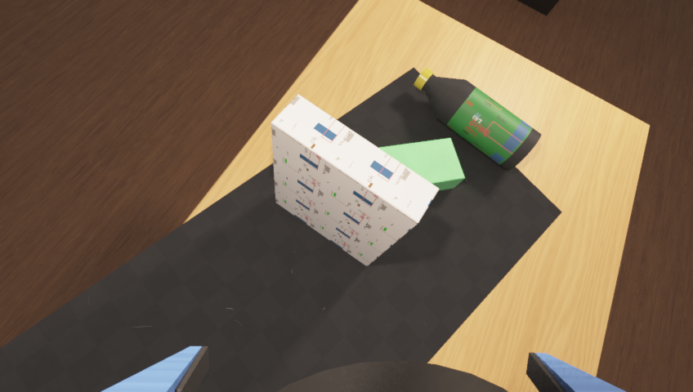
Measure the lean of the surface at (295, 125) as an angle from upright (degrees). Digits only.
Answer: 90
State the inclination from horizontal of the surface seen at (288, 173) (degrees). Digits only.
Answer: 90
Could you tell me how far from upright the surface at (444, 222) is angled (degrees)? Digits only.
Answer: 90
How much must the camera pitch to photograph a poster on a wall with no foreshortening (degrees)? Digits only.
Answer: 67
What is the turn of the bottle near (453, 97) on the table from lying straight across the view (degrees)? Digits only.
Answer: 38
